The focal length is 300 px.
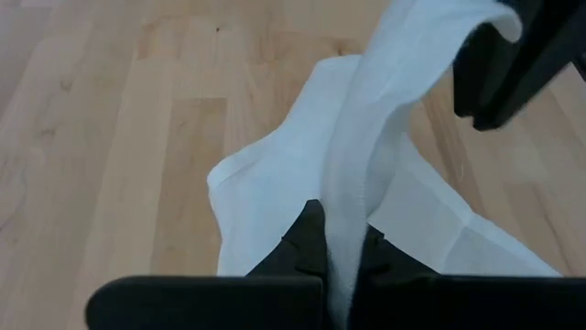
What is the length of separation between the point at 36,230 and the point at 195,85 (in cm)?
16.9

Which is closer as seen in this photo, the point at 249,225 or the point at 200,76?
the point at 249,225

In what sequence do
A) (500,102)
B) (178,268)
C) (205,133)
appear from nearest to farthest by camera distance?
(500,102) → (178,268) → (205,133)

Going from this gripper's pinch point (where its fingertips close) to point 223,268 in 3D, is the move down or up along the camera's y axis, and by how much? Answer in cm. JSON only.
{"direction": "down", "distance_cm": 5.1}

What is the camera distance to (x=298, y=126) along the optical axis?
0.838ft

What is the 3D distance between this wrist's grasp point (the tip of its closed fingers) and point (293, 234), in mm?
34

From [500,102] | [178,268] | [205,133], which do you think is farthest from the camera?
[205,133]

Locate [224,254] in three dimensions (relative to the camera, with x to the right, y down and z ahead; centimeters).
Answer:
(-5.0, 6.1, 21.1)

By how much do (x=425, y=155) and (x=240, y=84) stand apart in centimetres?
18.3

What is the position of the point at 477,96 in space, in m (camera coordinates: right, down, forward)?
(0.066, -0.026, 0.107)

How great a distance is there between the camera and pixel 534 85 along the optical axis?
4.09 inches

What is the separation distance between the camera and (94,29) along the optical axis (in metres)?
0.307

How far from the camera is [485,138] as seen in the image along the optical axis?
0.273 meters

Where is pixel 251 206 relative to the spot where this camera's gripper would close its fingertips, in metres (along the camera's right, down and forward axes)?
(-0.043, 0.010, 0.112)

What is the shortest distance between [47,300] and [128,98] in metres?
0.169

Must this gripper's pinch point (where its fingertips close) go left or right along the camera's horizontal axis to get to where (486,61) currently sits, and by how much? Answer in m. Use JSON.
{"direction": "right", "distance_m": 0.057}

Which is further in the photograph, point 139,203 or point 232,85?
point 232,85

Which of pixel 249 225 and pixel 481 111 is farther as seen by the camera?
pixel 249 225

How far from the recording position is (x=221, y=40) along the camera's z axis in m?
0.311

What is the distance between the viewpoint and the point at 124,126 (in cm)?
25.7

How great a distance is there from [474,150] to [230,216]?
0.728 feet

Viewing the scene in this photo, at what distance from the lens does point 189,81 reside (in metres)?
0.283

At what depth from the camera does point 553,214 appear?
24.2 cm

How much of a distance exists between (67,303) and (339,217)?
0.208 metres

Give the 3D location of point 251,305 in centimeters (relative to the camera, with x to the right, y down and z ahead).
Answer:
(-0.5, 1.7, 3.5)

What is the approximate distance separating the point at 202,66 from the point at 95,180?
142mm

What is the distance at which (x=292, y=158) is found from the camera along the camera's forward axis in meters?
0.238
